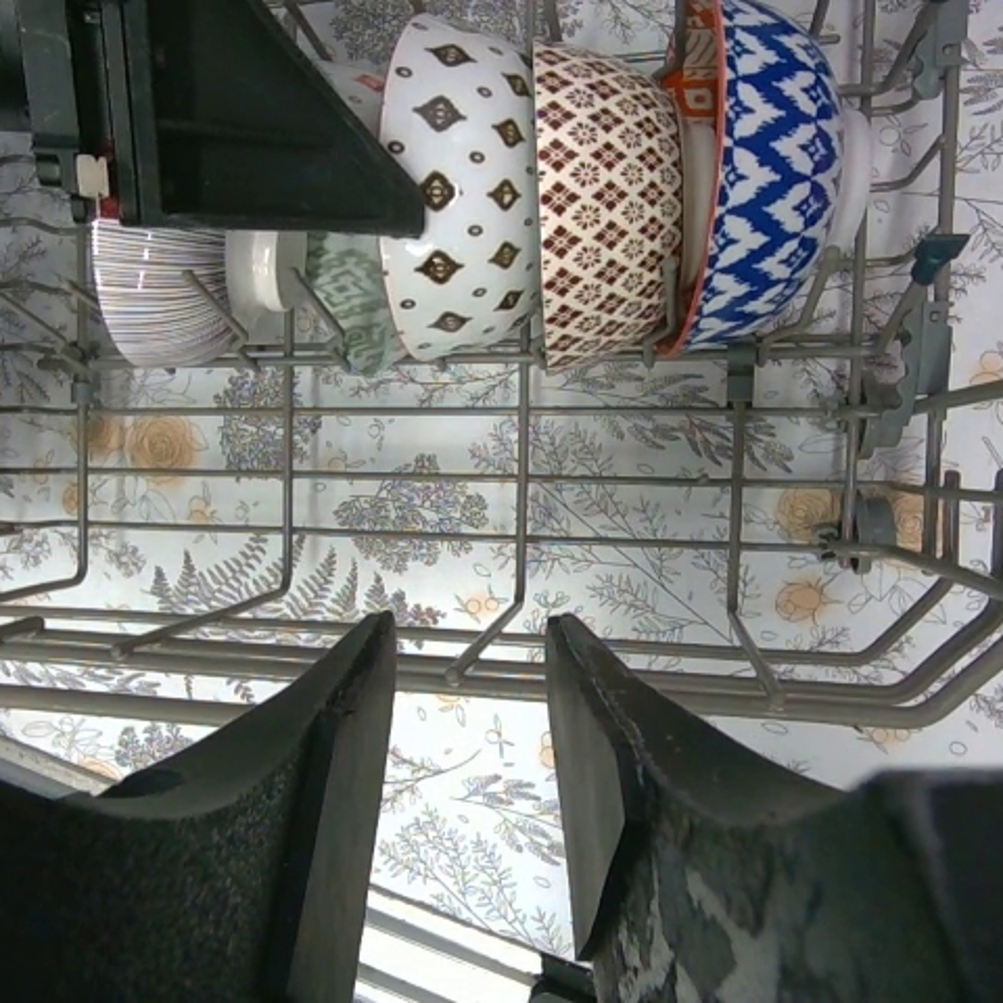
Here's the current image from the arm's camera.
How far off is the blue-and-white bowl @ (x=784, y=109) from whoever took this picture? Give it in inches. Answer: about 8.9 inches
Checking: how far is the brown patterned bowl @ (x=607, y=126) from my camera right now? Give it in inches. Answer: about 9.7 inches
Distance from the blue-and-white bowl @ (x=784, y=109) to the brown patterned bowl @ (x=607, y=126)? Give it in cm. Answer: about 5.1 centimetres
